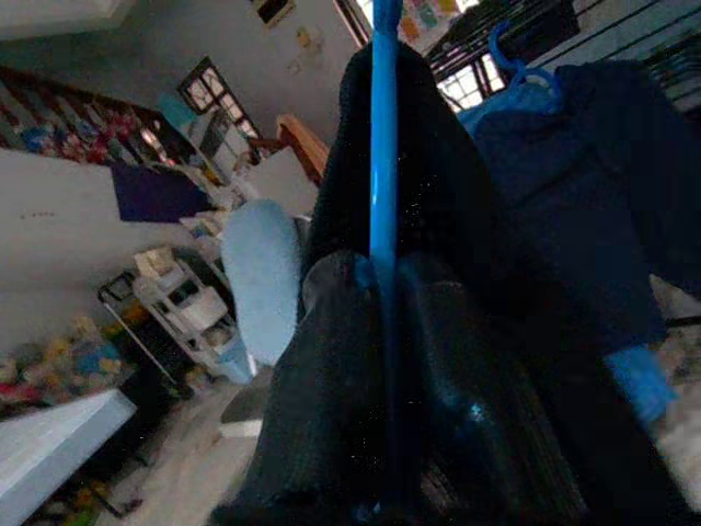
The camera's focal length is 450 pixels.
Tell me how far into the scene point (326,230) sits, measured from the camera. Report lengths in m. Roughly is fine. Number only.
0.12
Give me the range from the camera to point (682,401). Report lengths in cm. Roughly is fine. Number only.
86
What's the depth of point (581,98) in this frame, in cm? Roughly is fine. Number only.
62
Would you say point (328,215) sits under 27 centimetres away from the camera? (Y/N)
Y
